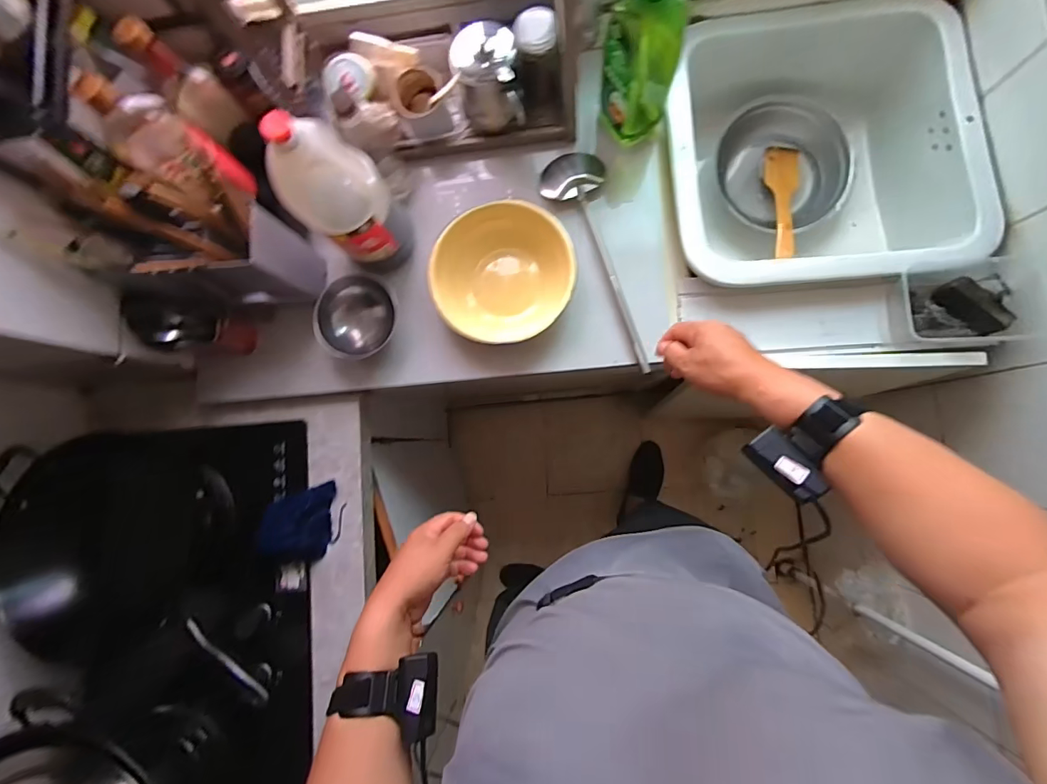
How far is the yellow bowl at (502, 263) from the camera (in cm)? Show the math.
Edges: (427, 272), (577, 272)
Real span ≈ 24.1 cm
Span in pixels = 577 - 427 = 150 px
Focal length ≈ 460 px
Distance = focal length × real span / span in pixels = 460 × 24.1 / 150 = 73.9 cm
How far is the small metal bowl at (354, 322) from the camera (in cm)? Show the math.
Edges: (354, 273), (354, 359)
Real span ≈ 13.6 cm
Span in pixels = 359 - 273 = 86 px
Distance = focal length × real span / span in pixels = 460 × 13.6 / 86 = 72.7 cm
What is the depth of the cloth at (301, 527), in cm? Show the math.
Edges: (309, 487), (309, 564)
Real span ≈ 12.7 cm
Span in pixels = 564 - 487 = 77 px
Distance = focal length × real span / span in pixels = 460 × 12.7 / 77 = 75.9 cm
